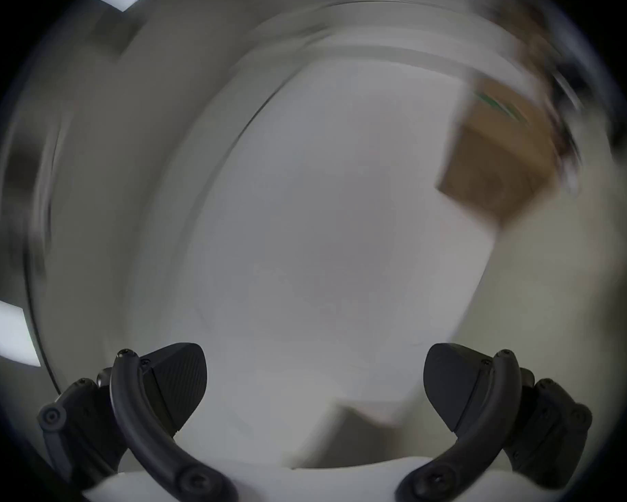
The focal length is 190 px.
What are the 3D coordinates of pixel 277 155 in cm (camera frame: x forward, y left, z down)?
(166.0, 33.9, -88.8)

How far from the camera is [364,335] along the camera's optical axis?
109.0cm

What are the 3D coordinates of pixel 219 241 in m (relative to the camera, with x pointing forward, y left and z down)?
(1.813, 0.940, -0.095)

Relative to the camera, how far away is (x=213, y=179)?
2092 millimetres

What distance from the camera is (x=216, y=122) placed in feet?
7.16

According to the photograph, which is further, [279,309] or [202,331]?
[202,331]

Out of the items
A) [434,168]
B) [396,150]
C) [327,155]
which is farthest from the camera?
[327,155]

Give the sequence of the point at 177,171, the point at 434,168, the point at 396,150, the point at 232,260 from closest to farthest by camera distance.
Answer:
the point at 434,168 → the point at 396,150 → the point at 232,260 → the point at 177,171

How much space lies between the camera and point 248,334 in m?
1.48

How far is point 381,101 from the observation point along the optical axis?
1.30 metres

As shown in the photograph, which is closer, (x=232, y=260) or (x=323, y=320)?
(x=323, y=320)

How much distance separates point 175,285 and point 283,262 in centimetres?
179.1

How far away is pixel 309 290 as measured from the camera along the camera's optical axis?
130.4cm

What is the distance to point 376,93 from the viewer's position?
132.3 cm

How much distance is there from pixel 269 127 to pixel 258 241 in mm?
1283

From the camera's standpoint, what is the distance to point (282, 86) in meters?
1.90

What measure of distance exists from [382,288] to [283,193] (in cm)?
105.7

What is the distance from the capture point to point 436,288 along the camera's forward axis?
0.96m

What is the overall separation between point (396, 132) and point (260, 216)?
1.30 m

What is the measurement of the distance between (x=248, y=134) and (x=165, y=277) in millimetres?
2254

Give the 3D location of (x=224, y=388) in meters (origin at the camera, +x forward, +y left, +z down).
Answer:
(1.536, 0.921, 1.416)

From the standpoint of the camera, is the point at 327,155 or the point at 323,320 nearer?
the point at 323,320

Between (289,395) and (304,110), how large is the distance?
256.6 centimetres
